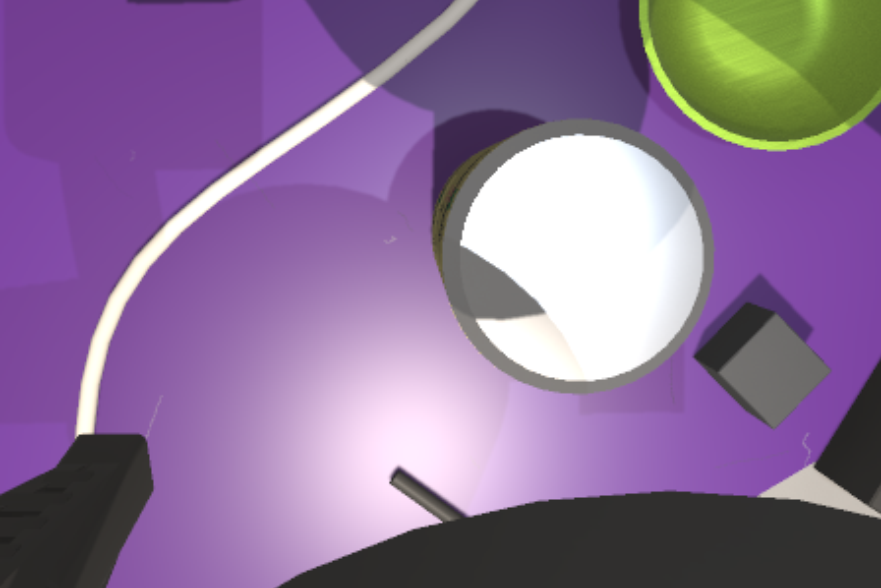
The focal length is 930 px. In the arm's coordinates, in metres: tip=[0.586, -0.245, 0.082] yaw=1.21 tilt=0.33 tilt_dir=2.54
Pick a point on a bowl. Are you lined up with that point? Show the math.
Bowl: pixel (775, 6)
Spot straight below the gripper: (497, 341)
Error right in the image ≈ 0.112 m
Error up in the image ≈ 0.102 m
Image right, in the arm's axes = (cos(yaw), sin(yaw)) = (cos(1.21), sin(1.21)) = (0.353, 0.936)
Image up, in the arm's axes = (-sin(yaw), cos(yaw)) = (-0.936, 0.353)
Move = error right × image right + error up × image up = 0.112 × (0.353, 0.936) + 0.102 × (-0.936, 0.353) = (-0.056, 0.141) m
Target = tip + move = (0.586, -0.245) + (-0.056, 0.141) = (0.530, -0.104) m
Distance to move = √((-0.056)² + 0.141²) = 0.152 m
Lined up (within 0.02 m)? 0.152 ≥ 0.02, so no
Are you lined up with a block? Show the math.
Block: pixel (762, 364)
Spot straight below the gripper: (497, 341)
Error right in the image ≈ 0.100 m
Error up in the image ≈ -0.025 m
Image right, in the arm's axes = (cos(yaw), sin(yaw)) = (cos(1.21), sin(1.21)) = (0.353, 0.936)
Image up, in the arm's axes = (-sin(yaw), cos(yaw)) = (-0.936, 0.353)
Move = error right × image right + error up × image up = 0.100 × (0.353, 0.936) + (-0.025) × (-0.936, 0.353) = (0.059, 0.085) m
Target = tip + move = (0.586, -0.245) + (0.059, 0.085) = (0.645, -0.160) m
Distance to move = √(0.059² + 0.085²) = 0.103 m
Lined up (within 0.02 m)? 0.103 ≥ 0.02, so no
